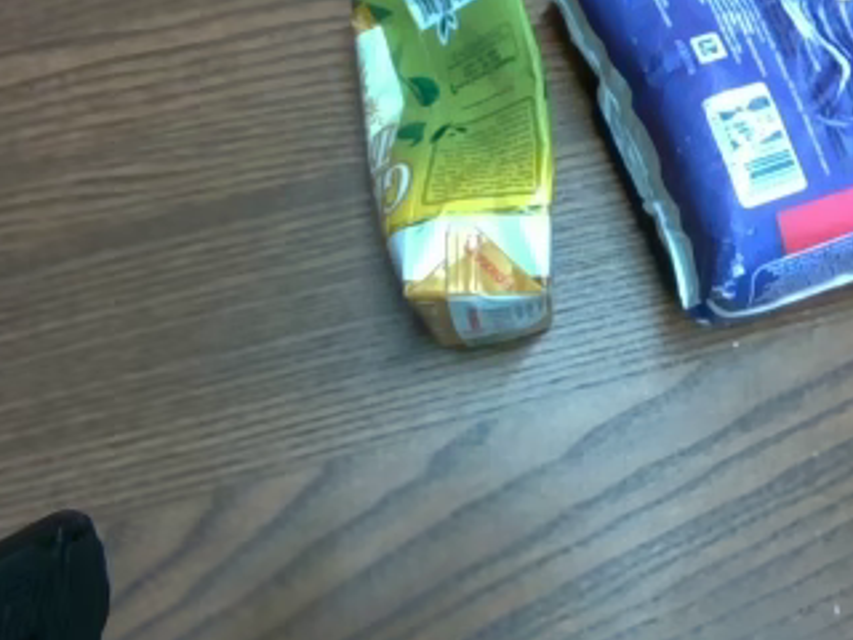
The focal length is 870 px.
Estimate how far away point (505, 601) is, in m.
0.25
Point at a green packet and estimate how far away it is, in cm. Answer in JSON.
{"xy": [449, 57], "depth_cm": 24.0}
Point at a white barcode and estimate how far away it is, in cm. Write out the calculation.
Position in the image: (745, 118)
Opposite edges: (734, 93), (776, 199)
Span in the image = √((776 − 734)² + (199 − 93)²) = 114 px
Physical span ≈ 3.2 cm
Depth = focal length × physical span / span in the image = 870 × 3.2 / 114 = 24.4 cm
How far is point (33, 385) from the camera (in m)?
0.26
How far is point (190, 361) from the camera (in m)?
0.27
